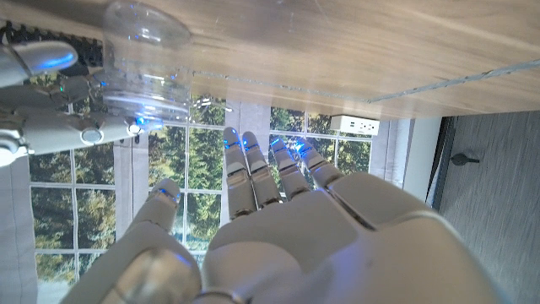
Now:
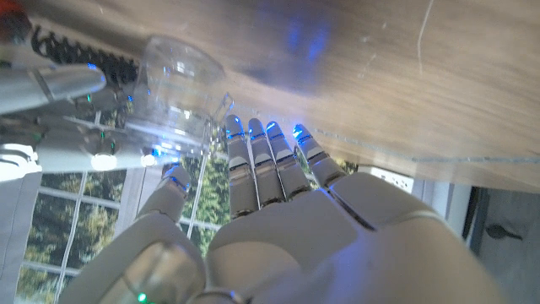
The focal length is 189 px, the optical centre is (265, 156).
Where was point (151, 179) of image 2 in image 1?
[139, 159]
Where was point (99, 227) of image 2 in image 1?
[99, 209]
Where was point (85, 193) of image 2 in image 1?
[78, 181]
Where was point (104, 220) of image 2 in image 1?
[103, 203]
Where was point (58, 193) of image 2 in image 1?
[51, 185]
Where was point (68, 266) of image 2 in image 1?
[80, 247]
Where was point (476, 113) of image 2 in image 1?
[385, 51]
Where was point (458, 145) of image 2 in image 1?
[391, 81]
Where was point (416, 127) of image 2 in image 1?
[354, 70]
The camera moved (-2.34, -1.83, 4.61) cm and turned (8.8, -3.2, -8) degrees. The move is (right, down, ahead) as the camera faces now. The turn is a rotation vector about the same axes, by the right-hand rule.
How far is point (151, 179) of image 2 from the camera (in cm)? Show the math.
Same point in image 1: (139, 159)
Lens distortion: small
With the camera's turn undone = (139, 159) rotated by (-8.8, 3.2, 8) degrees = (152, 171)
Shift in y = 171 - 179 = -8 px, too small to triangulate
Depth by eye: about 55.7 cm
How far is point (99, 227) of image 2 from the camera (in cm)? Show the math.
Same point in image 1: (99, 209)
Lens distortion: small, but non-square pixels can throw off triangulation
Depth by eye: about 54.8 cm
